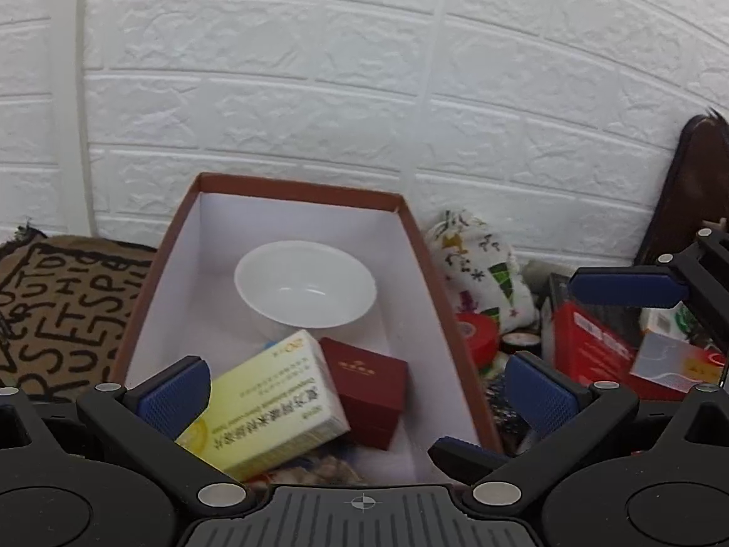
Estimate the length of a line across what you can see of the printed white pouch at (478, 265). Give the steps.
Physical size: about 13.5 cm
Endpoints: (453, 208), (507, 333)
Apparent size = sqrt((507 - 453)^2 + (333 - 208)^2) = 136 px
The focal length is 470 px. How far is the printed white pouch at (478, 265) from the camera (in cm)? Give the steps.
Distance from the camera = focal length * physical size / apparent size = 470 * 13.5 / 136 = 46.7 cm
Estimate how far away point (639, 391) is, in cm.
28.5
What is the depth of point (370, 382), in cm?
29.5
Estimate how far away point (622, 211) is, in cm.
49.6
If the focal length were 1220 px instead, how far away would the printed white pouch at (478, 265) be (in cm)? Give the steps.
Distance from the camera = focal length * physical size / apparent size = 1220 * 13.5 / 136 = 121.1 cm
